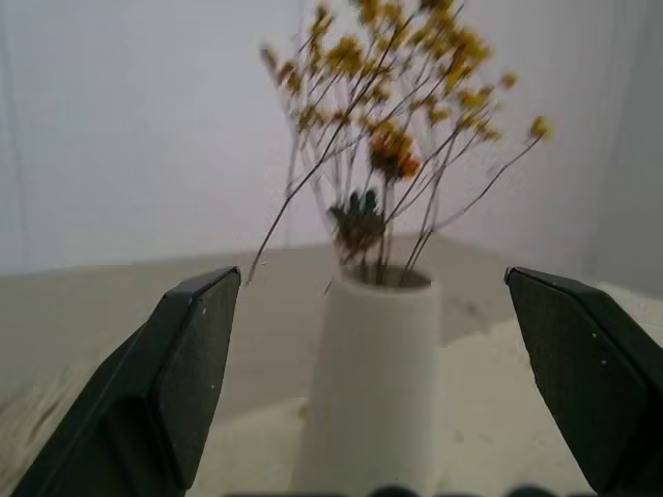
Query: Estimate how far from the lens the point at [0, 246] is. Give it in cm.
Result: 48.4 centimeters
Query: What's the distance from my viewpoint to the point at [605, 396] in cm?
Result: 6.8 centimeters
Query: how far past the point at [349, 318] is the point at [25, 168], depth-wise
Give it in cm.
Result: 28.6 centimeters
